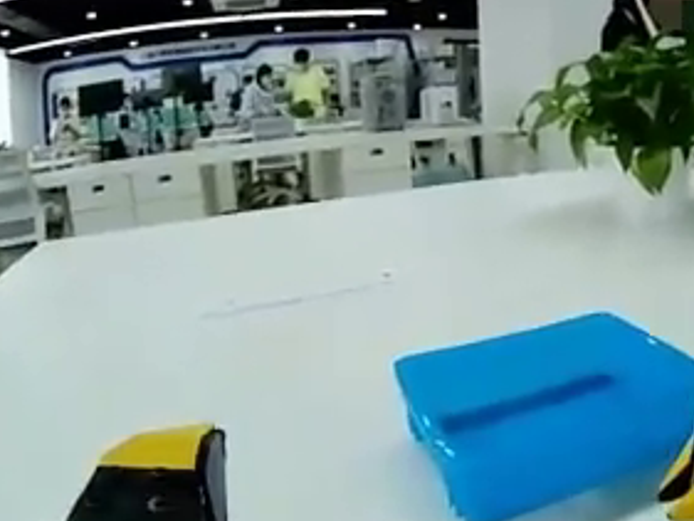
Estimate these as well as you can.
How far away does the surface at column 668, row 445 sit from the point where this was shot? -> Its depth is about 253mm.
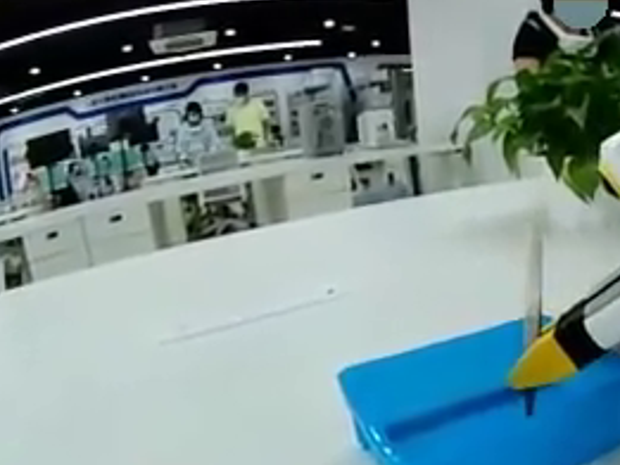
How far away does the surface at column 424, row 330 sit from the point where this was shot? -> Its depth is about 479mm.
